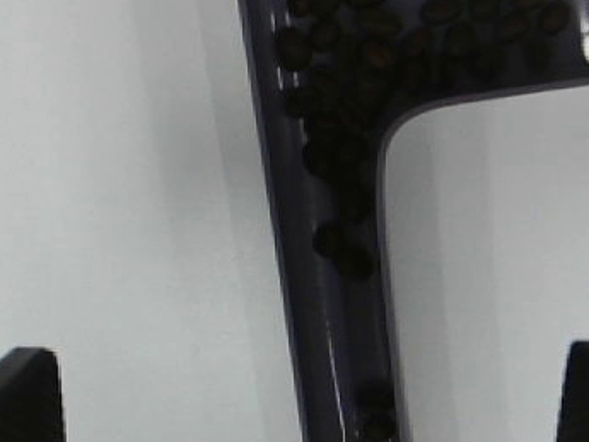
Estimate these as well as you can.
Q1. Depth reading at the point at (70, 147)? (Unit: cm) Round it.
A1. 23

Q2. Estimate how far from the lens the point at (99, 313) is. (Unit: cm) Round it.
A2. 24

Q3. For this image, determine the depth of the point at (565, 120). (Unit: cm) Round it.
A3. 22

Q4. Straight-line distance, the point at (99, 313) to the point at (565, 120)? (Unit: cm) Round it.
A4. 14

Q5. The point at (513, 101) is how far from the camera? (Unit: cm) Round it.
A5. 22

